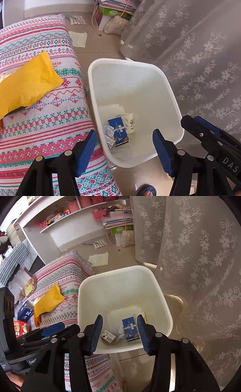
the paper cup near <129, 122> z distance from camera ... 40.4 cm
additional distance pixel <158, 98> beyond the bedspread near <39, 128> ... 19.4 cm
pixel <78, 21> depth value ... 65.8 cm
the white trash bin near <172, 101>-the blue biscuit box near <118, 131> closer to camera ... the white trash bin
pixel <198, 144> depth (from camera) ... 34.1 cm
